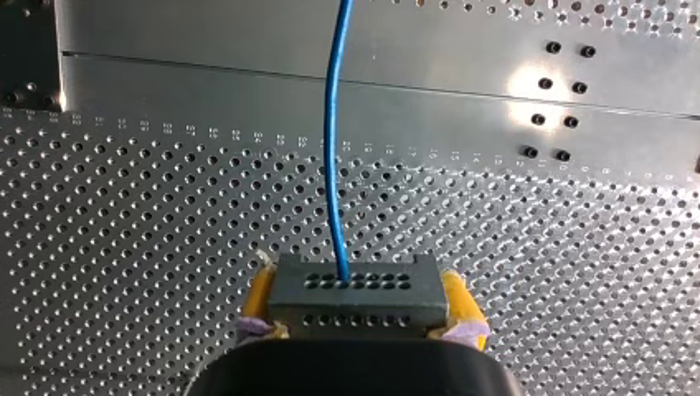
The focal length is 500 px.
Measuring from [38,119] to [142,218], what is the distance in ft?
0.399

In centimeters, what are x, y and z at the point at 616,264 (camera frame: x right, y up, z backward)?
(25.8, -5.2, -48.8)

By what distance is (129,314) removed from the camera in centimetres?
50.0

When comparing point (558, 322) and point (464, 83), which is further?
point (558, 322)

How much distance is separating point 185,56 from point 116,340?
0.294 meters

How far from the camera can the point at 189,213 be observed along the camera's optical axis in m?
0.468

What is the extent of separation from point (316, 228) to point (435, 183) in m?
0.120

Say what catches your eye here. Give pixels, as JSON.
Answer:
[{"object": "connector", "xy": [354, 291]}, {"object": "blue cable", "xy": [332, 149]}]

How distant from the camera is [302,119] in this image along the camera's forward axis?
1.449ft

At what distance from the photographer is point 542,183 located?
462 mm

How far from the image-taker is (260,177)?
1.501ft

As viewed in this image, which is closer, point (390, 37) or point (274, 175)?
point (390, 37)

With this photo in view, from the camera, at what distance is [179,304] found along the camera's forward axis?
500 millimetres

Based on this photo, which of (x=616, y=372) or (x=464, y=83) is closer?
(x=464, y=83)

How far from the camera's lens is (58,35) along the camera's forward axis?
1.366 ft

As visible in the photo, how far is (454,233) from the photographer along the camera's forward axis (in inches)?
18.83

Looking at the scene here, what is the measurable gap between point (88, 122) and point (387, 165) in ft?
0.879

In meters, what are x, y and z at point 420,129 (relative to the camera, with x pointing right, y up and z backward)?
(0.061, 0.074, -0.445)
